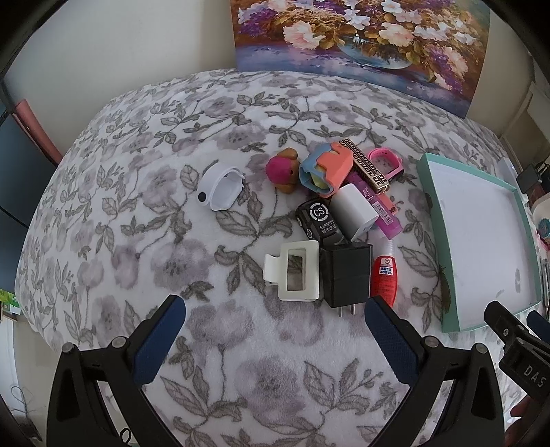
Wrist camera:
nearest to cam (the point at (116, 286)|the point at (351, 87)): the point at (116, 286)
the point at (322, 358) depth value: 17.2 cm
Euclidean the point at (212, 105)–the point at (253, 60): 18.5 cm
